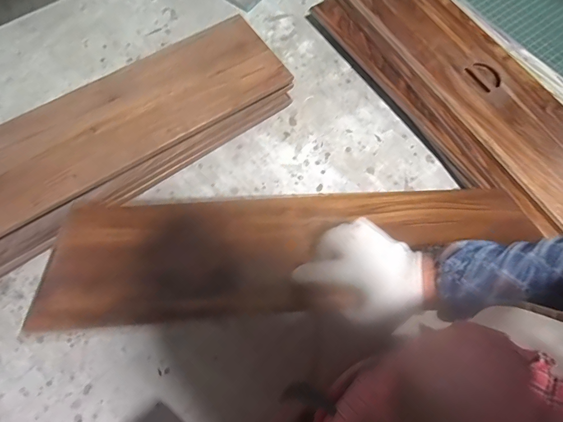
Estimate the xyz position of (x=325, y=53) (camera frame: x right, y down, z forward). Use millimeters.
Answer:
(95, -344, 767)

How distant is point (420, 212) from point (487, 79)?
1.112ft

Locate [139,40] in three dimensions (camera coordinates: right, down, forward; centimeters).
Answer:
(-30.8, -37.0, 76.1)

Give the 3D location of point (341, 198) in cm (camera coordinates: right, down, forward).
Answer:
(8.9, -1.9, 51.8)

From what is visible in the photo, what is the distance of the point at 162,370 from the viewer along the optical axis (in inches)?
21.55

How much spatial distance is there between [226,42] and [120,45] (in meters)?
0.276

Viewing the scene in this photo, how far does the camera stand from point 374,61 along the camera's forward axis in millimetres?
701

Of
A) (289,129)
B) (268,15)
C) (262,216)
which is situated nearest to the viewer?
(262,216)

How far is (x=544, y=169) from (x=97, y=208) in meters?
0.692

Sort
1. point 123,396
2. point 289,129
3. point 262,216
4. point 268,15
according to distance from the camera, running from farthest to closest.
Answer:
point 268,15 > point 289,129 > point 123,396 > point 262,216

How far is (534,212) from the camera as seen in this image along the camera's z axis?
0.570 metres

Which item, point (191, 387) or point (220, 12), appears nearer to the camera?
point (191, 387)

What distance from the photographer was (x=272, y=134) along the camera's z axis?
70.1 cm

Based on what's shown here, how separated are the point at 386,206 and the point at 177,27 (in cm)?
63.4

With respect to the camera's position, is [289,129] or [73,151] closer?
[73,151]

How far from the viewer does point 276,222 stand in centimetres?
47.1

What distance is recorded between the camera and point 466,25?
0.694 m

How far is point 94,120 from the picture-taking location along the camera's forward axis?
1.888 ft

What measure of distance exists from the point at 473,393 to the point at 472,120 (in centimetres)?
53.4

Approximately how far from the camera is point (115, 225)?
1.422ft

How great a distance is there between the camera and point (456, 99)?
626mm

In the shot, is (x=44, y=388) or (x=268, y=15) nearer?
(x=44, y=388)

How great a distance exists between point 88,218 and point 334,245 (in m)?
0.310
